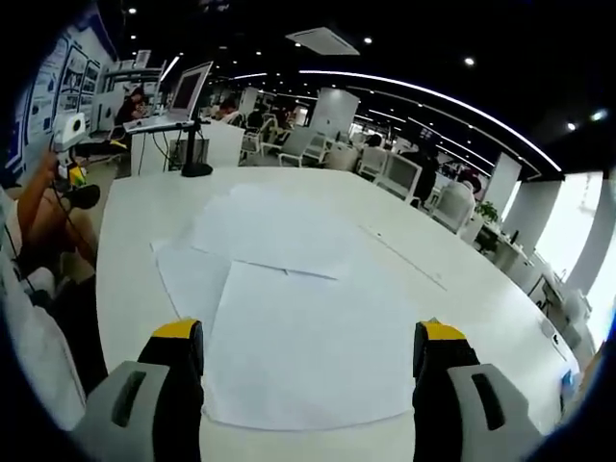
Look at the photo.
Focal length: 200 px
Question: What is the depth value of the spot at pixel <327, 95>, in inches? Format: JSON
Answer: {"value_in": 181.2}

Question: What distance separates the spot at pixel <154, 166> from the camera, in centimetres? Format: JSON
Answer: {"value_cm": 122.1}

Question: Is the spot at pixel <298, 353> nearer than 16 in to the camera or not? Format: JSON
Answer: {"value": true}

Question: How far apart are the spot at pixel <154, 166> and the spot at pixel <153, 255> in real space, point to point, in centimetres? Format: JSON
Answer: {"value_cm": 151.9}

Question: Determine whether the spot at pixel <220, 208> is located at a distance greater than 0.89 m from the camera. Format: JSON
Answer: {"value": false}

